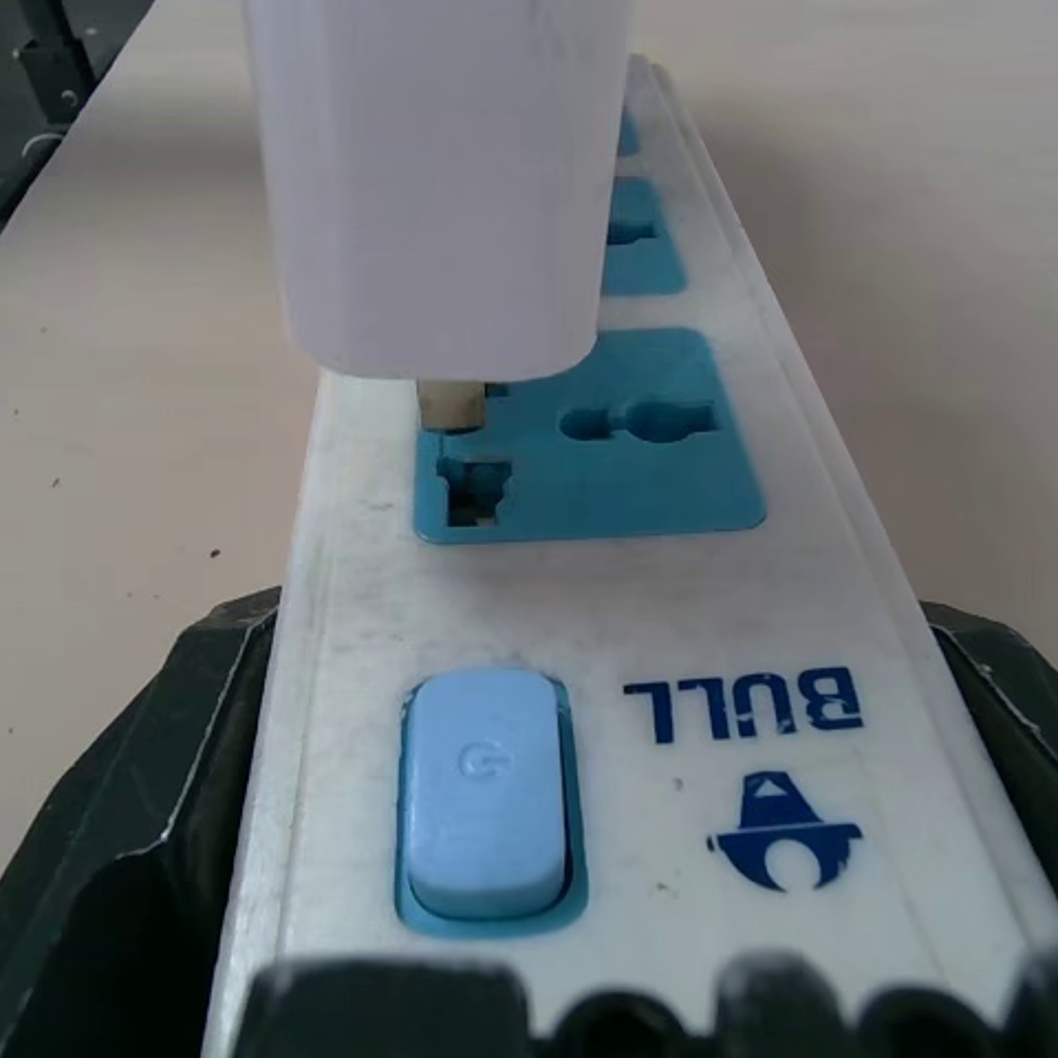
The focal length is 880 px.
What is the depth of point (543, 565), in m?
0.08
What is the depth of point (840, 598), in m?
0.07
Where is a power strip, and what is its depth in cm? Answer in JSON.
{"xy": [787, 783], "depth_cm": 6.4}
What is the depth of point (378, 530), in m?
0.08
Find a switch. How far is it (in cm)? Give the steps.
Position in the image: (483, 772)
Edge pixels: (484, 671), (484, 918)
Size in the image = 918 - 671 = 247 px
True size ≈ 1.8 cm
Depth = focal length · true size / size in the image = 880 · 1.8 / 247 = 6.4 cm
